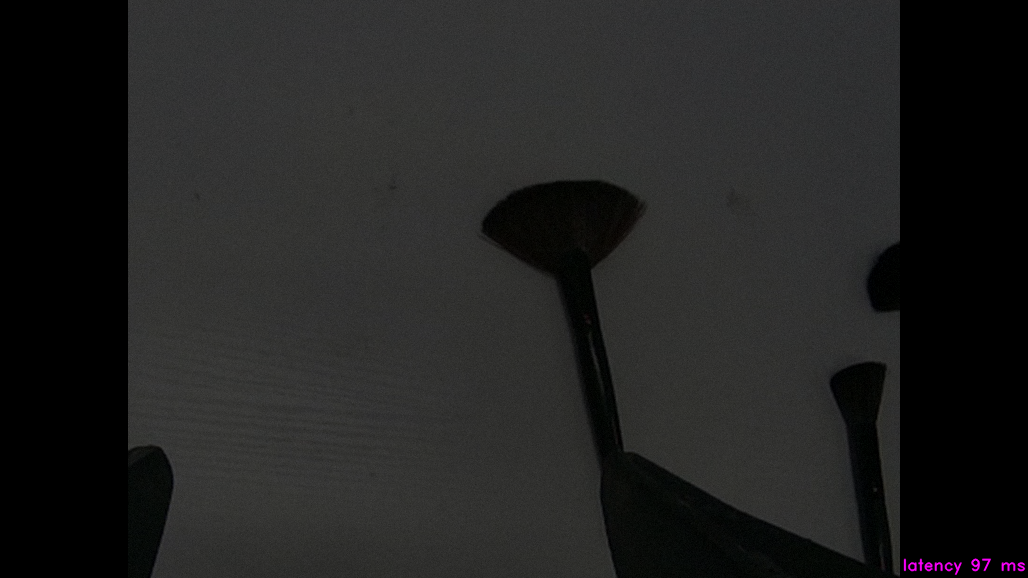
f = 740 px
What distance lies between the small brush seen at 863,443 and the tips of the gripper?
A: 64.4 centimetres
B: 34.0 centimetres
B
